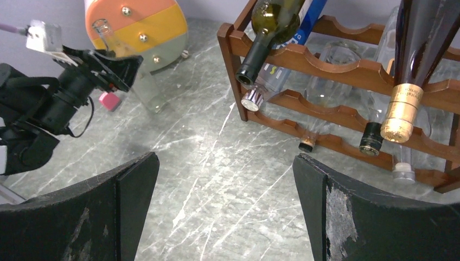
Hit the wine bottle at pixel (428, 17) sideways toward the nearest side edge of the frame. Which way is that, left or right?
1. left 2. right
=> 2. right
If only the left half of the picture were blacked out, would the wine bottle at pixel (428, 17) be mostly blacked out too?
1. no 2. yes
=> 1. no
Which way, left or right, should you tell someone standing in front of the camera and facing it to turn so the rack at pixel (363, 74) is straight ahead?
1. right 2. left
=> 2. left
